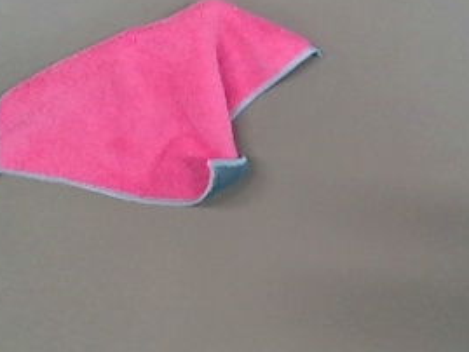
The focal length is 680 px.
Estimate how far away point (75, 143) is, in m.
0.57
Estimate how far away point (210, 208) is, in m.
0.59
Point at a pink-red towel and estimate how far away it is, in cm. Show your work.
Position in the image: (126, 117)
Opposite edges: (28, 177), (313, 47)
Apparent span = √((313 − 28)² + (177 − 47)²) = 313 px
Real span ≈ 26.6 cm
Distance from the camera = focal length × real span ÷ apparent span = 680 × 26.6 ÷ 313 = 57.8 cm
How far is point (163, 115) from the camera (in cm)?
56.2
